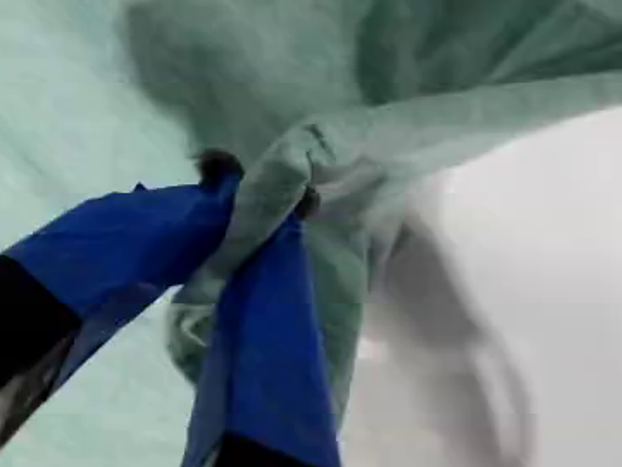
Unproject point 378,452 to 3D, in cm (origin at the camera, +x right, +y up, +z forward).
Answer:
(2.1, -6.9, 27.0)

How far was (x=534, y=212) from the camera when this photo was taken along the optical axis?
22.7 cm

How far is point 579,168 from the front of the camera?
0.721ft

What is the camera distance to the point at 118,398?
292 mm

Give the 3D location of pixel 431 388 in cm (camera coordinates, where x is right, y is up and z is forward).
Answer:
(3.6, -4.6, 25.5)

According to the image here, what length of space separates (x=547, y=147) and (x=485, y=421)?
85 millimetres

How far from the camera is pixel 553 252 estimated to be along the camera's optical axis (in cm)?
22.9

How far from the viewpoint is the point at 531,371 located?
0.801 ft

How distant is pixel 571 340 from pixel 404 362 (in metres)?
0.047

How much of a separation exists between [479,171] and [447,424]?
8.0 cm

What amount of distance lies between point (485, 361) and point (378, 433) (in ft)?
0.143

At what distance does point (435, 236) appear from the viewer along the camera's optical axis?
9.31 inches

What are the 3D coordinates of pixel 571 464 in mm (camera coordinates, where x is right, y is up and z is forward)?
(74, -67, 252)

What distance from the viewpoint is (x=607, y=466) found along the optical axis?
249 mm

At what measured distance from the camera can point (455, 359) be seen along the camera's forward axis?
0.249 metres

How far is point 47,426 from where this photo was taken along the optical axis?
304 mm

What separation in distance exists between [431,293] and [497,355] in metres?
0.026
